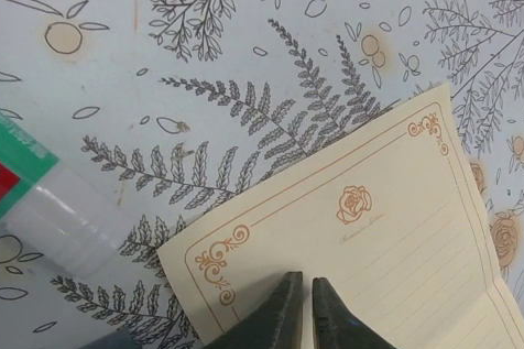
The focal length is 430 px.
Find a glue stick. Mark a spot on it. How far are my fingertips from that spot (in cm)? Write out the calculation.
Where the fingertips would meet: pixel (305, 285), depth ~ 14.9 cm
Glue stick: pixel (18, 182), depth ~ 9.1 cm
Forward = object depth - fingertip depth = 9.1 - 14.9 = -5.8 cm
Right of the fingertips ~ -6.1 cm
Down from the fingertips ~ -2.9 cm
Straight-line distance = sqrt(forward**2 + right**2 + down**2) = sqrt((-5.8)**2 + (-6.1)**2 + (-2.9)**2) = 8.9 cm
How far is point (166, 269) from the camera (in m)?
0.127
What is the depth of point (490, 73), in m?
0.210
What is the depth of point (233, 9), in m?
0.135
